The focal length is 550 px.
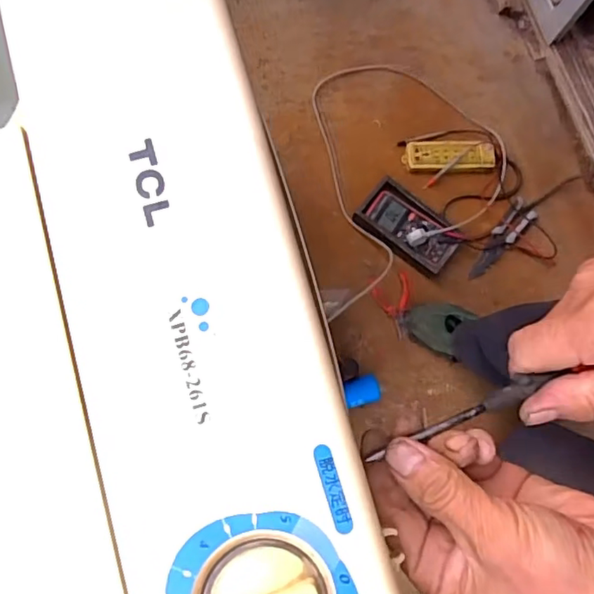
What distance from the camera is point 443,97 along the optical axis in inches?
53.75

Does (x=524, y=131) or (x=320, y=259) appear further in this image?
(x=524, y=131)

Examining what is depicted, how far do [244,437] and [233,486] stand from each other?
0.02m

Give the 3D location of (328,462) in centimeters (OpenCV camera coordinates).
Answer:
(1.3, 6.7, 22.4)

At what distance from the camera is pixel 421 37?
4.691 feet

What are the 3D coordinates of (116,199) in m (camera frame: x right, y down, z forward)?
(-0.077, -0.042, 0.237)

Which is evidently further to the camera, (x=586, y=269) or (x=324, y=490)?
(x=586, y=269)

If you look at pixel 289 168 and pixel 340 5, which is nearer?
pixel 289 168

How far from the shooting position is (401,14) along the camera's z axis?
4.776 ft

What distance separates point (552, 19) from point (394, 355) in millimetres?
1047

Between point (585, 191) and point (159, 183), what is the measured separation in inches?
54.34

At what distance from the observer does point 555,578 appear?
229 millimetres

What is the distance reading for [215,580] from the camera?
220mm

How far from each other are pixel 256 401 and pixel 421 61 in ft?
4.53

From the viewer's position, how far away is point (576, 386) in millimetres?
269

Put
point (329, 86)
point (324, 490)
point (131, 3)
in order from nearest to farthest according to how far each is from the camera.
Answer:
point (324, 490) → point (131, 3) → point (329, 86)

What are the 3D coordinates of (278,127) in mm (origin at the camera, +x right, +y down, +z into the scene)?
(-45, -398, 1299)

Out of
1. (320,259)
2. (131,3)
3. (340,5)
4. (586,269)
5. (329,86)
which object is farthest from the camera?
(340,5)

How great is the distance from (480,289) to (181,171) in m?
1.06

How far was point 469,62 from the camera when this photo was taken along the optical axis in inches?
56.00

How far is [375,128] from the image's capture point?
1312mm

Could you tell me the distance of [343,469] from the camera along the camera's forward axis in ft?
0.74

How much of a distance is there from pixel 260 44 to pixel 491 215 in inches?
27.67
